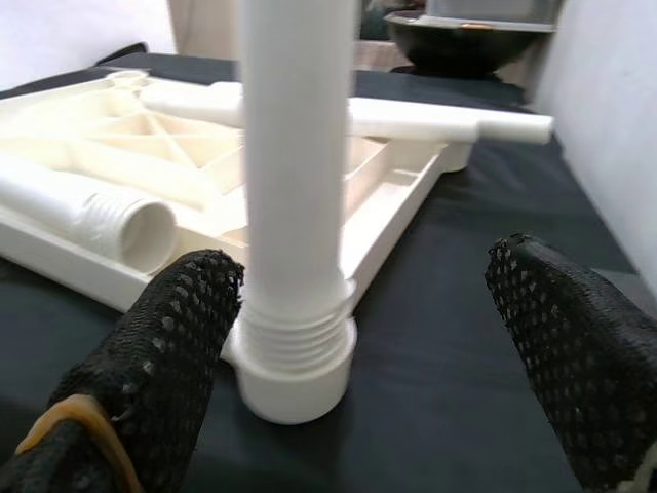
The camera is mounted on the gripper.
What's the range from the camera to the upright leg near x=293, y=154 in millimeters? 119
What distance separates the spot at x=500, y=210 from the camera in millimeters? 336
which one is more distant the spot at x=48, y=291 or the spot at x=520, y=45 spot at x=520, y=45
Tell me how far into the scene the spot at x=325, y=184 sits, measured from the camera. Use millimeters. 127
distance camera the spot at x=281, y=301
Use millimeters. 144
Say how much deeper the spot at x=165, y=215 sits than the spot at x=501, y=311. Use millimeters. 113
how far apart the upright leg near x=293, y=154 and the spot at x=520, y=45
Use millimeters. 852
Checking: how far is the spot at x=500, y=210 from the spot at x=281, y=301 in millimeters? 252
